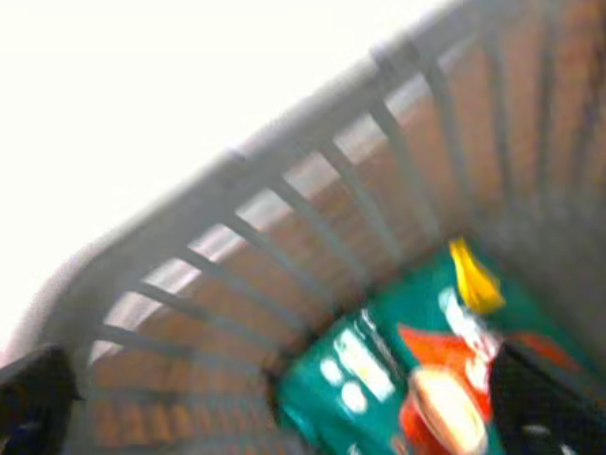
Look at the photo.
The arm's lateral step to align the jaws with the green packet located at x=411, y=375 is 0.093 m to the right.
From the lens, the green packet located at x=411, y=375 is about 0.337 m away.
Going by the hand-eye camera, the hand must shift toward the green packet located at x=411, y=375 down.
